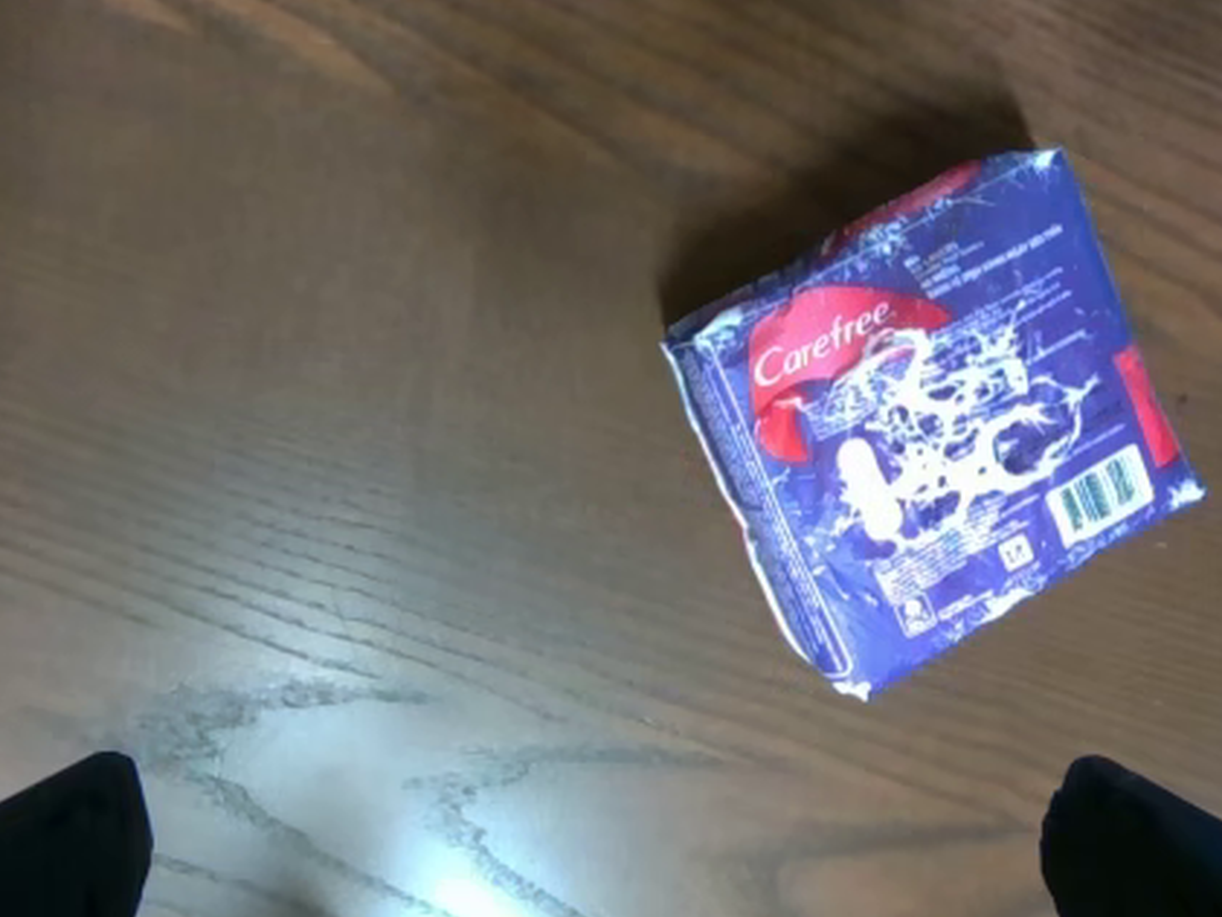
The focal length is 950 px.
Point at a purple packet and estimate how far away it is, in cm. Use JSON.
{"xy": [930, 425], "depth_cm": 26.2}
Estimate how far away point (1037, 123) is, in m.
0.318
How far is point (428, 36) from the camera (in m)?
0.292
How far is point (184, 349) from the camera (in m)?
0.292
